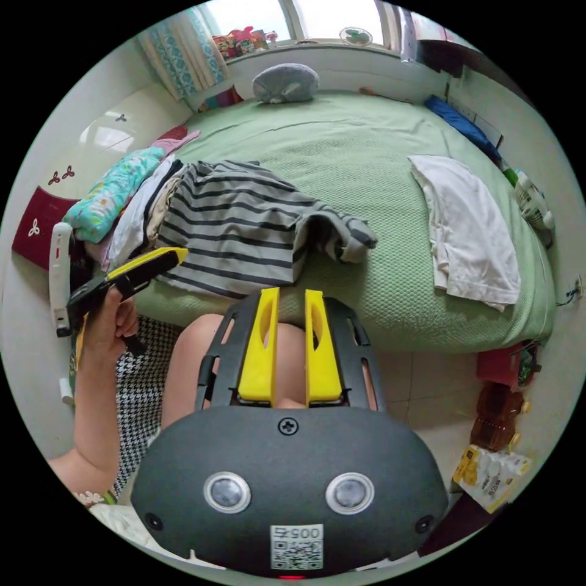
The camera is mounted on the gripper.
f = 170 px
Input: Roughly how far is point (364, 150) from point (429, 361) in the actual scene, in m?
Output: Straight line: 0.889 m.
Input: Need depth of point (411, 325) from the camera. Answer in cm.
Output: The camera is 25.2 cm from point (411, 325).
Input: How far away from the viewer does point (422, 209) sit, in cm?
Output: Maybe 27.7 cm.
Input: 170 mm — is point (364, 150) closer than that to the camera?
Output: Nope.
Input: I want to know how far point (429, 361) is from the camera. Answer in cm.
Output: 62.3 cm.
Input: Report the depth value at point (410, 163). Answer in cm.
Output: It's 32.1 cm away.
